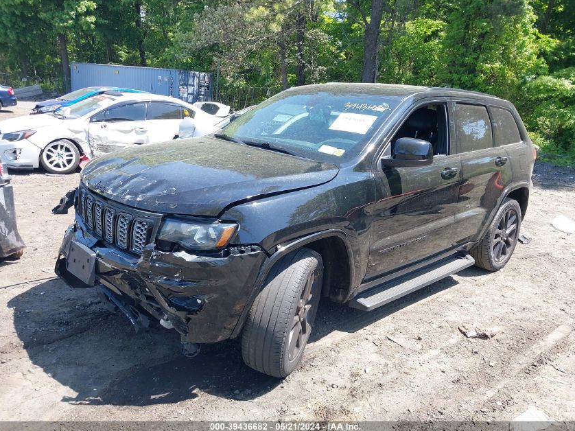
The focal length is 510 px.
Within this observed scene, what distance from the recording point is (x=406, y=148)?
3.68 meters

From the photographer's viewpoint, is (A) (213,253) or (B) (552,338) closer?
(A) (213,253)

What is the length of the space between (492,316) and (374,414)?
206 centimetres

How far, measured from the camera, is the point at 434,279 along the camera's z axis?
4470mm

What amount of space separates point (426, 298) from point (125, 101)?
7536mm

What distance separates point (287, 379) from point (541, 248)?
4875mm

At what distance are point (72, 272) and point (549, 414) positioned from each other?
3313 millimetres

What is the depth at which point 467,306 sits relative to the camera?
16.0ft

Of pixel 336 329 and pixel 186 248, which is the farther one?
pixel 336 329

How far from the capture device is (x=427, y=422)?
124 inches

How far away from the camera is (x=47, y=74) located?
40.0 m

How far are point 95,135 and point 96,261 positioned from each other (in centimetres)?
716

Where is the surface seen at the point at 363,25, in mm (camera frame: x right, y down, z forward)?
(3136, -7875, 20921)

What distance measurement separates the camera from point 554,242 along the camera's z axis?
7164 millimetres

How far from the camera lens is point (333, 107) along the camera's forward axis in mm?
4289

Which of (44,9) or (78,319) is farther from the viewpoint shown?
(44,9)

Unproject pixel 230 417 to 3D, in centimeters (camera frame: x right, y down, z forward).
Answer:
(-34, 121, 302)

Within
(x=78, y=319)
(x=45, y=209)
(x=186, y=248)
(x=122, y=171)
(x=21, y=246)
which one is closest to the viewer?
(x=186, y=248)

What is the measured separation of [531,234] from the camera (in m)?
7.49

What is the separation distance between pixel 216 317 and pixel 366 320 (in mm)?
1873

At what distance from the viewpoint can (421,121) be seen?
15.7ft

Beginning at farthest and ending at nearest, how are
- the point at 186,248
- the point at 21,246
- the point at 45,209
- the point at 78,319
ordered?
the point at 45,209 > the point at 21,246 > the point at 78,319 > the point at 186,248

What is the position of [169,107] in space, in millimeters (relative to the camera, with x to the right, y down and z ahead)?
(-2499, -2281, 10686)
